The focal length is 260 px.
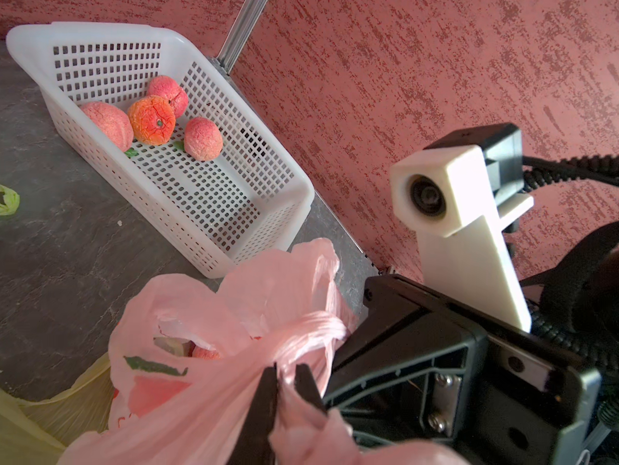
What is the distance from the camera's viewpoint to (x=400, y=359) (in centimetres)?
11.2

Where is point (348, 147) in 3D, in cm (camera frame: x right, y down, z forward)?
(10.0, -21.0, 69.9)

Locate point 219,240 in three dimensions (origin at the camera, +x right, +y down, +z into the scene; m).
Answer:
(-0.147, 0.012, 0.408)

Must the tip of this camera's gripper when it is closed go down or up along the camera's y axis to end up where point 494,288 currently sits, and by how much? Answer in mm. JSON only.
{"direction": "up", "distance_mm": 27}

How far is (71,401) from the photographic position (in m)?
0.204

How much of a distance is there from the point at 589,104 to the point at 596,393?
0.630 m

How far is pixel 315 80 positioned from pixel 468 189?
0.661m

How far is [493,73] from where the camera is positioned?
539 millimetres

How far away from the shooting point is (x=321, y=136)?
0.715 m

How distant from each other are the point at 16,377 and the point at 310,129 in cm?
68.9

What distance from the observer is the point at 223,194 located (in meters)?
0.458

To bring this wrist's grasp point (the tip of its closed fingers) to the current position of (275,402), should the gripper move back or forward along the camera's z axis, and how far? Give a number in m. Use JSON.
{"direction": "back", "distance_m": 0.018}

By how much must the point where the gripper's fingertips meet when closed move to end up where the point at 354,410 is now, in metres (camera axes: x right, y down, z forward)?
(0.028, 0.026, 0.026)

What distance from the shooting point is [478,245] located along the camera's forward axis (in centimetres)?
11.5

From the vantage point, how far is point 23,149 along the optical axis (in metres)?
0.276

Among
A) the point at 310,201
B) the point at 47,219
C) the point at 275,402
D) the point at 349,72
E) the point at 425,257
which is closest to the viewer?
the point at 275,402

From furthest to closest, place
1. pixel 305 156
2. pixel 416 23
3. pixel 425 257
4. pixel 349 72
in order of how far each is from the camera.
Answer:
pixel 305 156 → pixel 349 72 → pixel 416 23 → pixel 425 257

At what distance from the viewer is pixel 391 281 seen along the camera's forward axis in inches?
6.64

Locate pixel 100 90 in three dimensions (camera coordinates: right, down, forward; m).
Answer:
(-0.293, -0.185, 0.337)

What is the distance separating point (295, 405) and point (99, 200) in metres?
0.366

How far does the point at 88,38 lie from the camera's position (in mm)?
288

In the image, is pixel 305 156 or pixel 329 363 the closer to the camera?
pixel 329 363

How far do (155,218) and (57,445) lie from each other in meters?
0.217

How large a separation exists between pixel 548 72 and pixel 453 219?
0.613 meters

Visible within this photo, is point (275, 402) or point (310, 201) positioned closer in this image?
point (275, 402)

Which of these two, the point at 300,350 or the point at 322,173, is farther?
the point at 322,173

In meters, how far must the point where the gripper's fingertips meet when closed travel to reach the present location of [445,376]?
0.068
